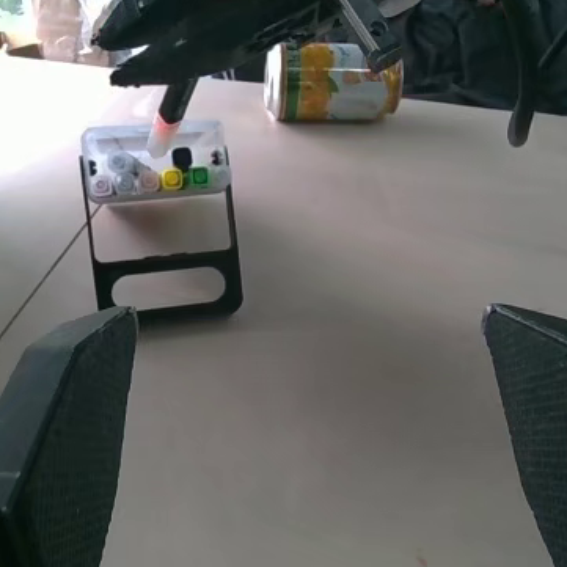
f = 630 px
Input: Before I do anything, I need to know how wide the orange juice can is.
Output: 5.9 cm or so.
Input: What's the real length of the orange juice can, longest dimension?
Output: 10.8 cm, roughly.
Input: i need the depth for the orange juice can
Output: It's roughly 48.8 cm from the lens.
